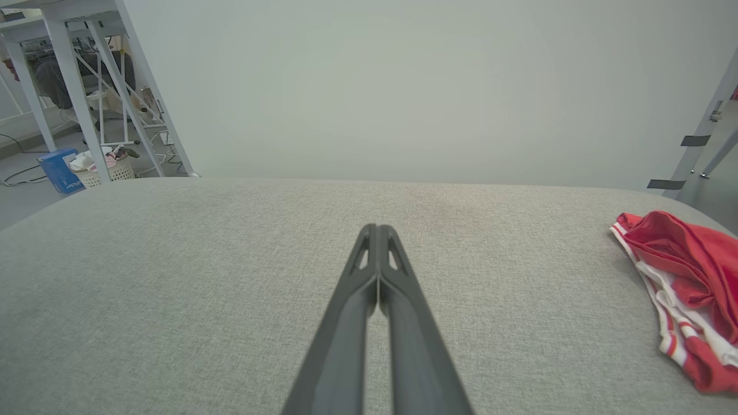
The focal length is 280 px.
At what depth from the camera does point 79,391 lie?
202 mm

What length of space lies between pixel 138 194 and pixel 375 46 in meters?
0.50

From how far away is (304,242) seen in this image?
323 mm

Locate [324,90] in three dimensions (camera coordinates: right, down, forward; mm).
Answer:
(-92, -250, 609)

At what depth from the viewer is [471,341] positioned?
21.2 cm

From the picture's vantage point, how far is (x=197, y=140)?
30.74 inches

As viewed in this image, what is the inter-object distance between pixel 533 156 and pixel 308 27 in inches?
20.38

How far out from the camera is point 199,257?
31.3 cm

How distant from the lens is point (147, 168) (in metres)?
1.60

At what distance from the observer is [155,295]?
27.1 centimetres

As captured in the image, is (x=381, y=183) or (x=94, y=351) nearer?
(x=94, y=351)

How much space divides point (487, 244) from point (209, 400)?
279 millimetres

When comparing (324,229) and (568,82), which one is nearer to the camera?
(324,229)

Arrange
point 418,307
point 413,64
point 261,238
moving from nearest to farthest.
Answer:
1. point 418,307
2. point 261,238
3. point 413,64

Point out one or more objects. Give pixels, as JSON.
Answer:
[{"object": "garment", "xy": [686, 288]}]

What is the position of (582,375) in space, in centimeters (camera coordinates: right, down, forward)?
(14.6, 11.5, 18.7)

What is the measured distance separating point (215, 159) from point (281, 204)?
0.52 m

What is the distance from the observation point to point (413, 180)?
0.67 meters
